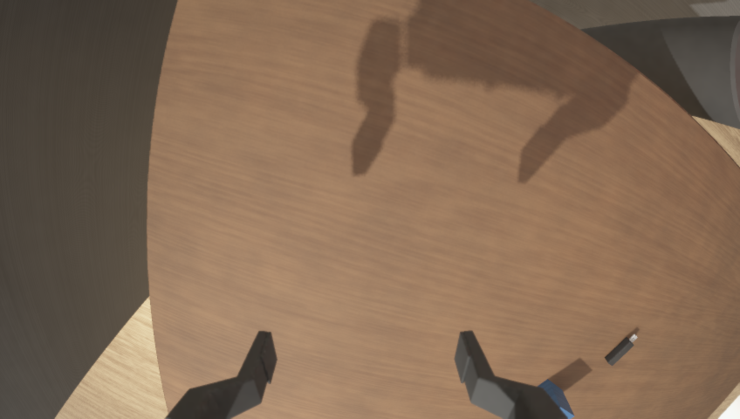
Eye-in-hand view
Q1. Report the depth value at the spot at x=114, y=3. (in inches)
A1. 9.3 in

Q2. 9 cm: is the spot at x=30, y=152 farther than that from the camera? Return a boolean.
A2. true

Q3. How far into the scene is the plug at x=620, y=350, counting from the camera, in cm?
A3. 21.5 cm

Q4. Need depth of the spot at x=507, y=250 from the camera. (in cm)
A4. 18.7 cm

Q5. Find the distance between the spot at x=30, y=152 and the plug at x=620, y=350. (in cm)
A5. 55.6 cm

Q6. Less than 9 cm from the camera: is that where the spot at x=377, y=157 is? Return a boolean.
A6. false

